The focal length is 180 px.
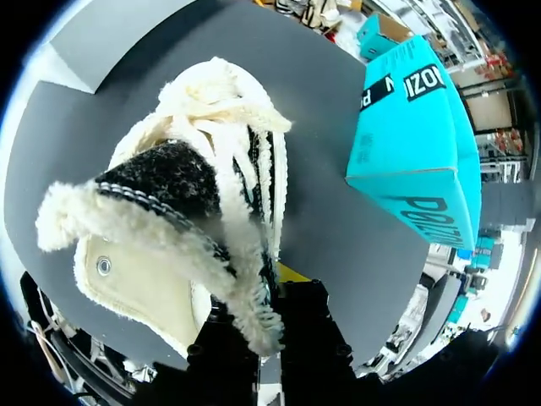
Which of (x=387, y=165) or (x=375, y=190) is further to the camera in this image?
(x=375, y=190)

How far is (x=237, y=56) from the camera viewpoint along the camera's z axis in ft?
0.596

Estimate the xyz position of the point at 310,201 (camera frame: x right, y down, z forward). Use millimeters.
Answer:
(48, 1, 216)

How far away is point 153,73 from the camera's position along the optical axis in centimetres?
14.8

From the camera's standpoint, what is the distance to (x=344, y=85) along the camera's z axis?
0.767 feet

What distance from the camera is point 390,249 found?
274mm

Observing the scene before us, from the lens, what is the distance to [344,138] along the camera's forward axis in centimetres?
23.2

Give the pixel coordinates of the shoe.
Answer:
[170,211]

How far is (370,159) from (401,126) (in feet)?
0.192

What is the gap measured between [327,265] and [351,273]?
2.20 inches

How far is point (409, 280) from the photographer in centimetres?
31.6

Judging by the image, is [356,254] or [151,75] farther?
[356,254]

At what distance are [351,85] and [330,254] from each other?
277mm

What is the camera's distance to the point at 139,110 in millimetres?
149

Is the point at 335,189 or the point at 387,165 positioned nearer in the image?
the point at 387,165

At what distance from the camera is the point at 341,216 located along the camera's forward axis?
23.2 cm

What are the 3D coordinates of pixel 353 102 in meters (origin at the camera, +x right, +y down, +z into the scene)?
(0.135, -0.161, 0.239)

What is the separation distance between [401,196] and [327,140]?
124 millimetres
